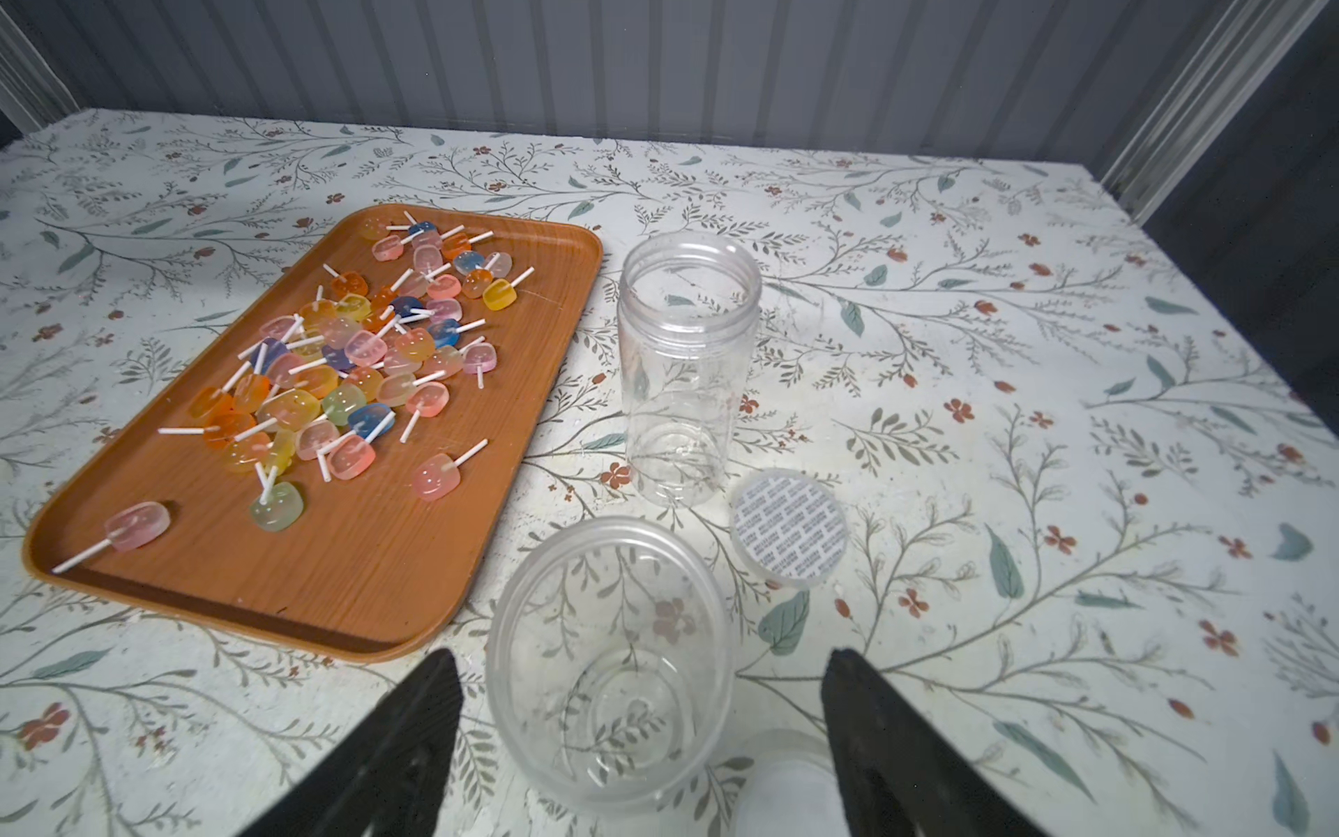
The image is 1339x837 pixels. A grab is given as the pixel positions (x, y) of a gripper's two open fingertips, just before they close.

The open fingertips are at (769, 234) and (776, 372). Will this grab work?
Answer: No

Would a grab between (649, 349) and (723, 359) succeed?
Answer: No

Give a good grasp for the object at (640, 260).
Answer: [[597, 333], [779, 347]]

